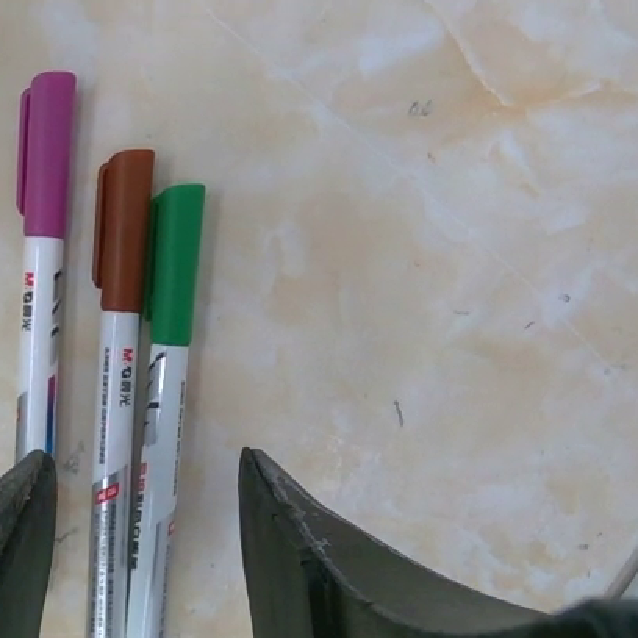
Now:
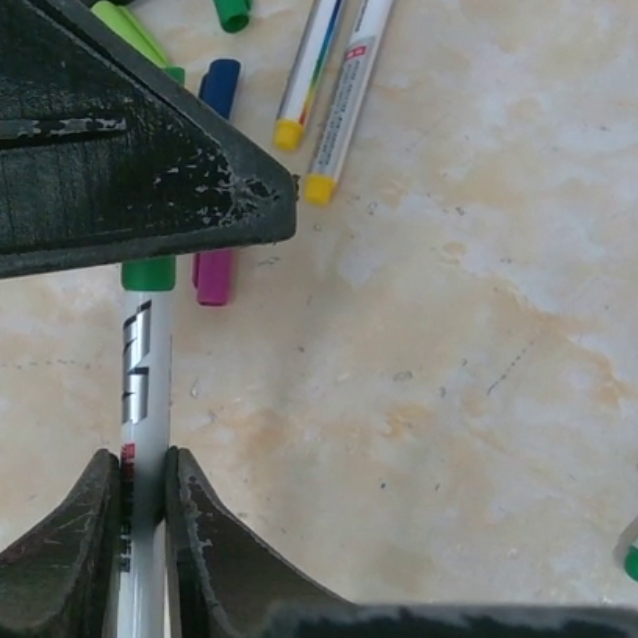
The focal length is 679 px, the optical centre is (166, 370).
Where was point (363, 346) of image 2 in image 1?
out of view
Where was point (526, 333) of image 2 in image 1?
out of view
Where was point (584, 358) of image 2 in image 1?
out of view
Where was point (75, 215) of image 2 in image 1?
moved
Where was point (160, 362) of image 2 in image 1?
moved
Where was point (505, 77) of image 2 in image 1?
hidden
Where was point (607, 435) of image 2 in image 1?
out of view
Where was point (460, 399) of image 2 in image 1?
out of view
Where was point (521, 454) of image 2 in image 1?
out of view
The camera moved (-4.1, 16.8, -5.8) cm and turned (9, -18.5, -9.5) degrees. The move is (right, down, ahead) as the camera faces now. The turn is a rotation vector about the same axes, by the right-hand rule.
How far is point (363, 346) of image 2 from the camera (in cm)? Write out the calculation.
Match in image 1: out of view, so can't triangulate
Depth: about 22.8 cm
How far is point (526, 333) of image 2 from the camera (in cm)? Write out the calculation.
Match in image 1: out of view, so can't triangulate
Depth: about 21.3 cm
